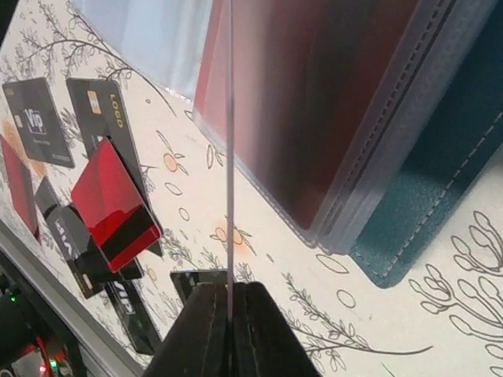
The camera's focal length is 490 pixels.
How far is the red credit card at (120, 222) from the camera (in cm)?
25.2
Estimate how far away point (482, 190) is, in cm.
10.1
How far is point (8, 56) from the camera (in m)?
0.302
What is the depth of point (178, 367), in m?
0.062
